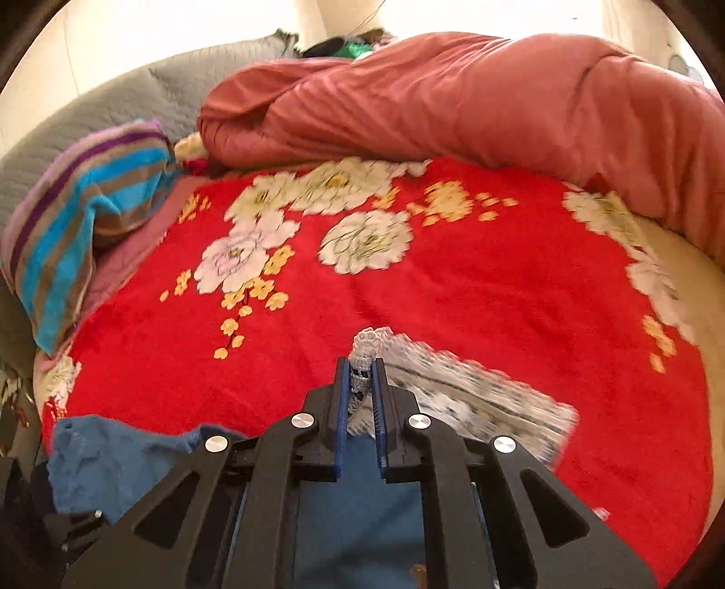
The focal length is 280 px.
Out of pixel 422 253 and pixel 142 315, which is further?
pixel 142 315

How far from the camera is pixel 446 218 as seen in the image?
0.309m

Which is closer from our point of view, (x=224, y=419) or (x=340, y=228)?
(x=224, y=419)

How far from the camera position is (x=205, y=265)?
35.9 cm

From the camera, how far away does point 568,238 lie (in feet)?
0.807

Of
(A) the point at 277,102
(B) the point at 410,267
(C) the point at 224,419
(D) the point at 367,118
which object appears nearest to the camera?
(C) the point at 224,419

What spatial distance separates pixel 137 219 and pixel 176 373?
48.1 cm

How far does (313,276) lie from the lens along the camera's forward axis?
293mm

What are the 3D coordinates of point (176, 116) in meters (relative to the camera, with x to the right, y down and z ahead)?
(-0.725, -0.720, 0.741)

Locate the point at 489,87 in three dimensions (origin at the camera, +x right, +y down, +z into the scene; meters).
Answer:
(0.197, -0.322, 0.298)

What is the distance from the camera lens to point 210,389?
0.220m

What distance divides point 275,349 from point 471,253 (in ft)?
0.705

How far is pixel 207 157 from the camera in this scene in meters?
0.650

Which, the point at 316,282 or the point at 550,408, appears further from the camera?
the point at 316,282

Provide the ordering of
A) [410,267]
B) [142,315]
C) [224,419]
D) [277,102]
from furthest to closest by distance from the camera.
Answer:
[277,102] > [142,315] > [410,267] > [224,419]

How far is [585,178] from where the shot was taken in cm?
28.5

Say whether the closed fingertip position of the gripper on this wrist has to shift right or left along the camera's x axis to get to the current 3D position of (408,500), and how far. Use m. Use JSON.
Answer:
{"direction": "right", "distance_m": 0.027}

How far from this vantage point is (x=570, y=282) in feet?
0.697

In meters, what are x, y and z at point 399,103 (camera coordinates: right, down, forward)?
(0.065, -0.324, 0.375)

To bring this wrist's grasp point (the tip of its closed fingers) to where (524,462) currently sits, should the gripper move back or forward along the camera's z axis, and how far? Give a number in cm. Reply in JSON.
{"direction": "back", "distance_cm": 7.2}

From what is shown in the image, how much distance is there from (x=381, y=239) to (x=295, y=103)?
1.355 ft

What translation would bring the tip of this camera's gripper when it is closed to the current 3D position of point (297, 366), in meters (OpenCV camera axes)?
(-0.054, 0.021, 0.095)

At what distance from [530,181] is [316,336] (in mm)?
358

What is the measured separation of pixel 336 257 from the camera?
30.5 cm

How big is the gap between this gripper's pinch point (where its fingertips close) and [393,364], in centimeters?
2.1

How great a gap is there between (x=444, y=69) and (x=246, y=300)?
50.3 centimetres

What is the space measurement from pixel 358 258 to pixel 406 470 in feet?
0.819
